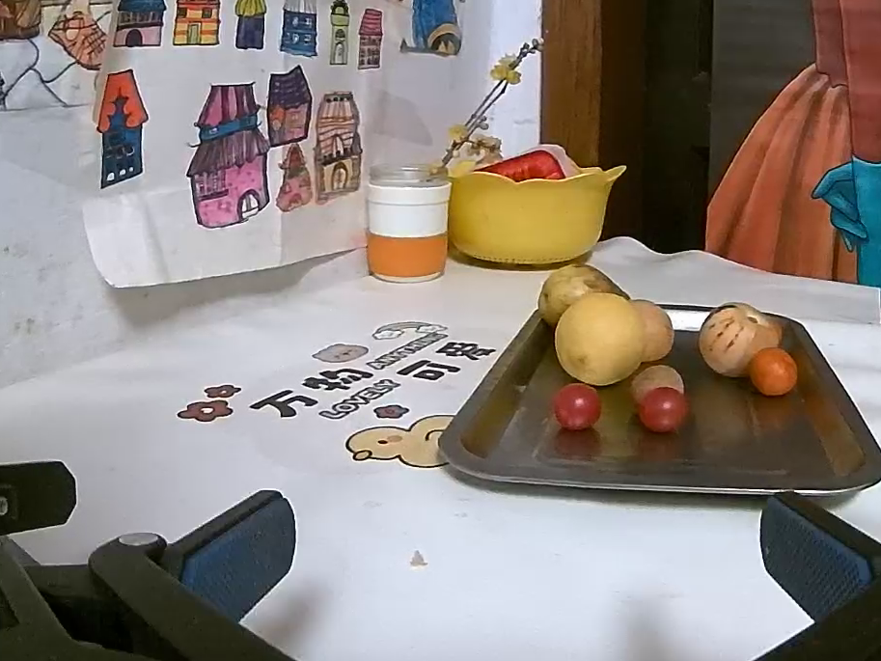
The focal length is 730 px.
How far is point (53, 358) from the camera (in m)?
0.410
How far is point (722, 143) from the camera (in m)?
1.022
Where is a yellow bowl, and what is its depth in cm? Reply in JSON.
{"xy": [537, 222], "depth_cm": 72.1}
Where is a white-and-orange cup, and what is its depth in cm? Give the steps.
Position in the image: (409, 205)
Endpoints: (368, 225), (447, 225)
Size in pixels = 447 - 368 = 79 px
Physical size: about 7.7 cm
Depth = focal length * physical size / size in pixels = 730 * 7.7 / 79 = 71.2 cm
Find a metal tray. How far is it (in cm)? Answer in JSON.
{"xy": [741, 440], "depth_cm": 35.7}
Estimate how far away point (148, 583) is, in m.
0.073
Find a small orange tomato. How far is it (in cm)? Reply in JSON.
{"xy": [773, 371], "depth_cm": 41.0}
